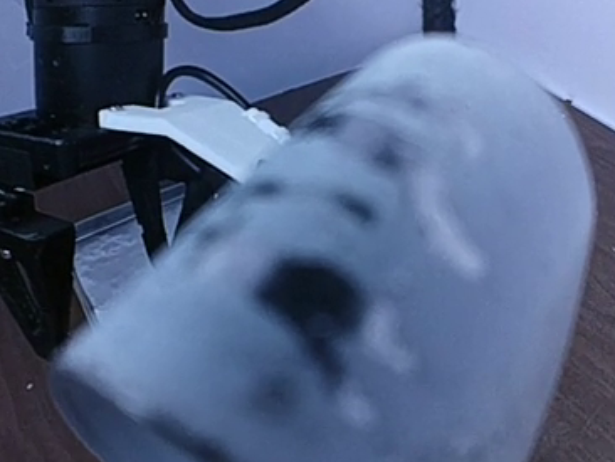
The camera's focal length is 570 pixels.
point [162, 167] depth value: 23.0cm
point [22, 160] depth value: 19.2cm
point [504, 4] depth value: 64.6cm
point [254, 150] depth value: 20.4cm
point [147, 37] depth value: 21.1cm
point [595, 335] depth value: 36.0cm
